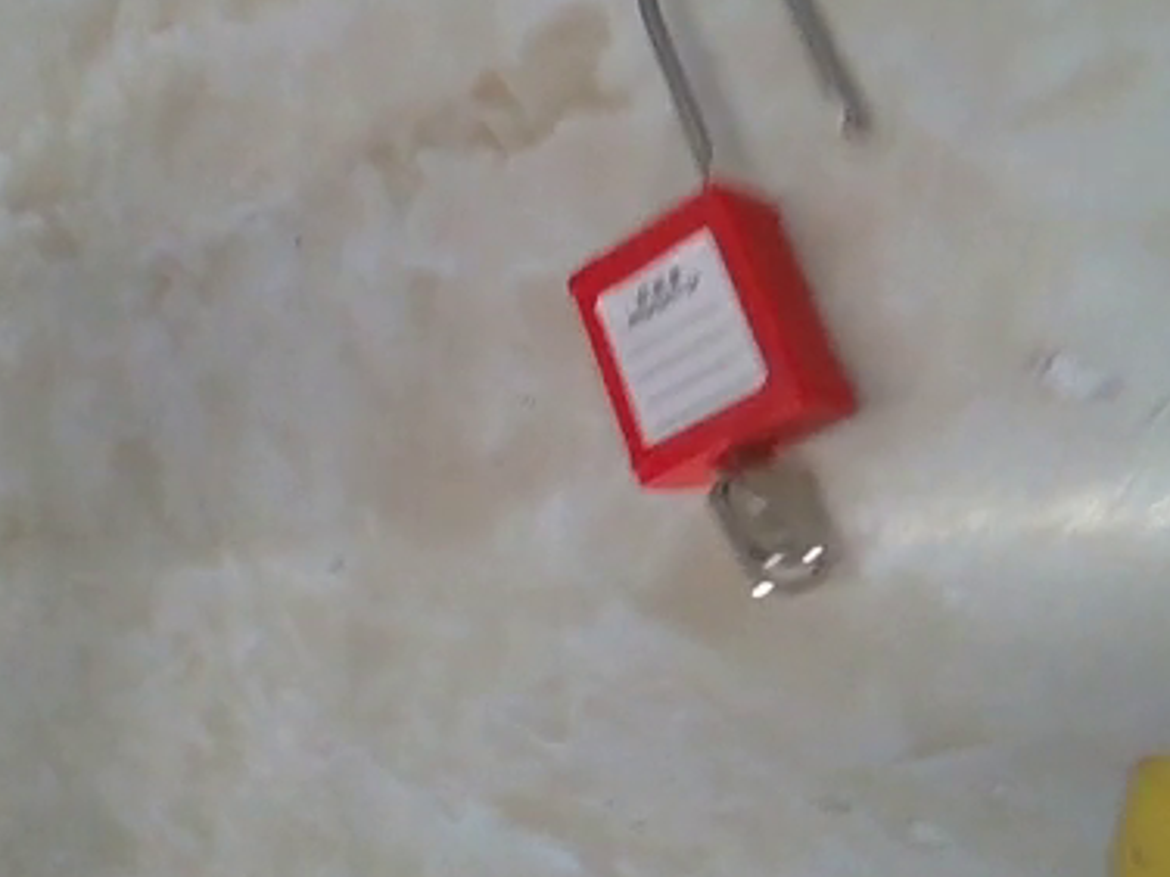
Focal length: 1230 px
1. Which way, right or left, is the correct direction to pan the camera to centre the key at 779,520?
right
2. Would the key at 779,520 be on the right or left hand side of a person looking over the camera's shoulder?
right
